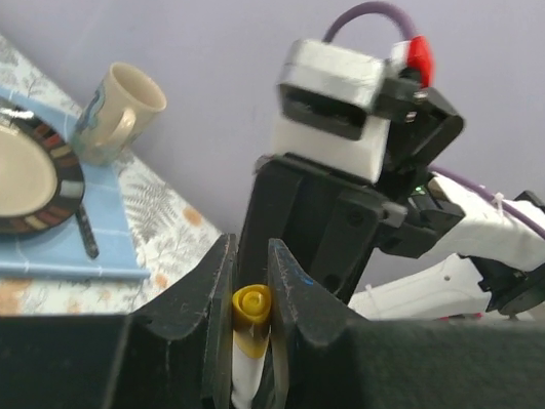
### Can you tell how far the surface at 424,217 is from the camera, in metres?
0.297 m.

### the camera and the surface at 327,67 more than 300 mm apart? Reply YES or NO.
NO.

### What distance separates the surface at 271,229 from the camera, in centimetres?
19.3 cm.

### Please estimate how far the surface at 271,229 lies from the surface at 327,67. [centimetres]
7.7 cm.

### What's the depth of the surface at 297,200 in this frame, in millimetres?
191 mm.

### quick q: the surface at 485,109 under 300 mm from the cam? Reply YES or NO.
NO.

